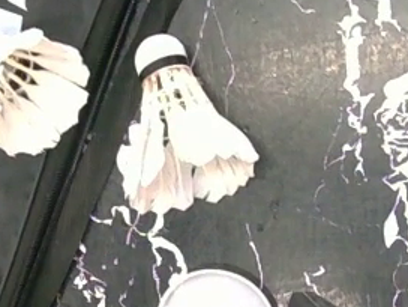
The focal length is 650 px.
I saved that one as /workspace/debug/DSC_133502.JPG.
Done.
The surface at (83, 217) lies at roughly 14.3 inches from the camera.
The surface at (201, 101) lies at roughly 12.4 inches from the camera.
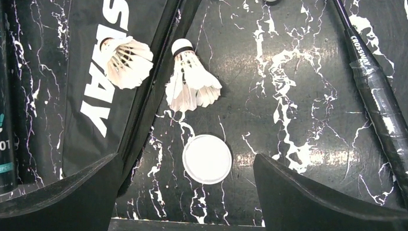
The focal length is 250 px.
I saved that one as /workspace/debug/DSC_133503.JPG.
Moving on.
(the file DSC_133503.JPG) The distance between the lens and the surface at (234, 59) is 12.5 inches.
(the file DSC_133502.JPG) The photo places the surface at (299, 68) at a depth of 13.1 inches.
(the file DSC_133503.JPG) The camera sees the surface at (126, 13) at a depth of 13.6 inches.
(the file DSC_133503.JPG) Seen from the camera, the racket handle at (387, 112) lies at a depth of 10.0 inches.
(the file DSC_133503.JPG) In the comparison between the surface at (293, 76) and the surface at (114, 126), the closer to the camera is the surface at (293, 76).
